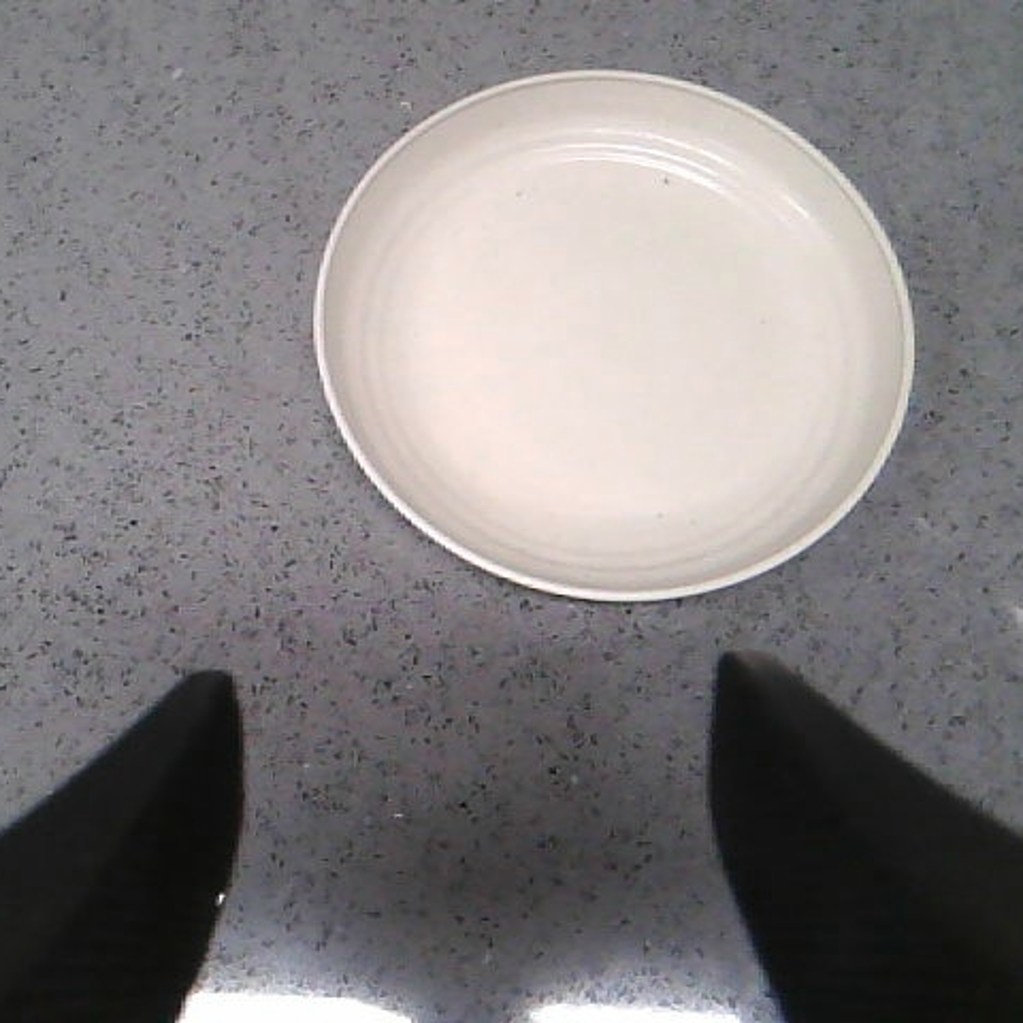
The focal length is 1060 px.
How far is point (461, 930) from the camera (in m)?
0.304
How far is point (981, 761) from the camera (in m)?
0.323
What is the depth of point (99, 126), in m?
0.410
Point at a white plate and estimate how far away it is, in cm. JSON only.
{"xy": [614, 342], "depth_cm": 36.6}
